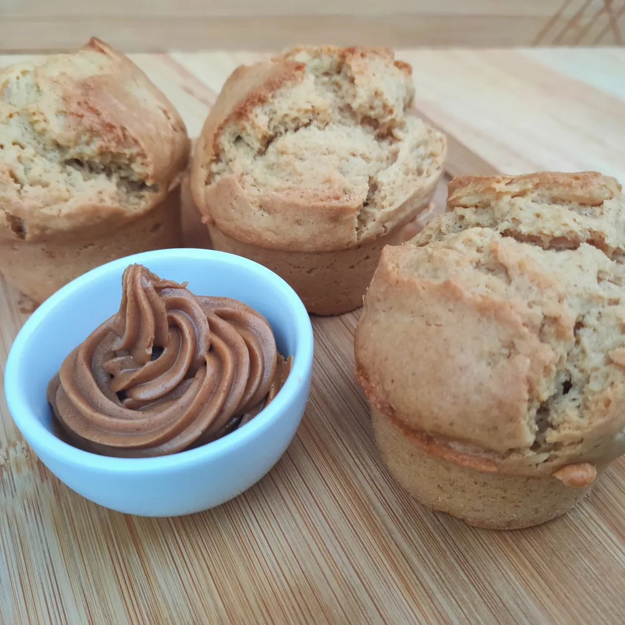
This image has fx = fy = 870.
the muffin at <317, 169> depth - 25.1 cm.
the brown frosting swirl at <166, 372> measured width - 5.9 cm.
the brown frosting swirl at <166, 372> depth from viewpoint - 22.2 cm.
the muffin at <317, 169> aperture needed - 7.2 cm.
